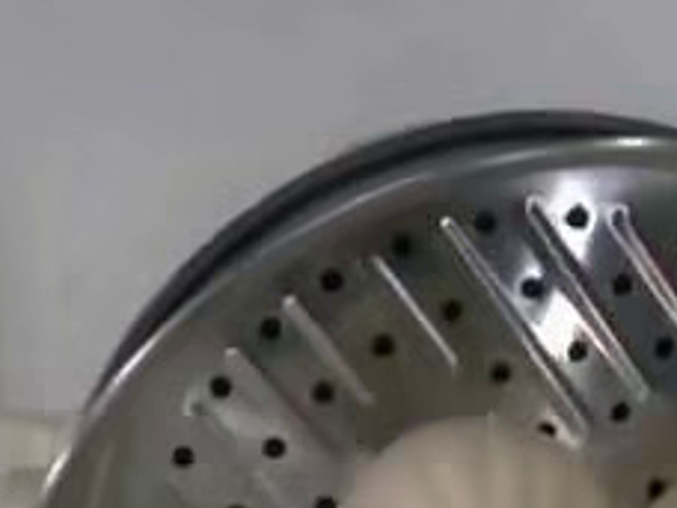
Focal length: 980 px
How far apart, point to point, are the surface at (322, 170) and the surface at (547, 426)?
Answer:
It's about 10.4 cm.
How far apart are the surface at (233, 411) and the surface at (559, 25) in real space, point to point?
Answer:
approx 22.7 cm
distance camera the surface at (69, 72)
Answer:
42.0 cm or so.
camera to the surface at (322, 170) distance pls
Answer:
Its depth is about 28.6 cm.
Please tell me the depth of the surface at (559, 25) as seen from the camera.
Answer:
That's 41.9 cm.
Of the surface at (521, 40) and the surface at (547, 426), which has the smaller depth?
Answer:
The closer one is the surface at (547, 426).
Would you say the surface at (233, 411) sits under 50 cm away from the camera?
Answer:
yes
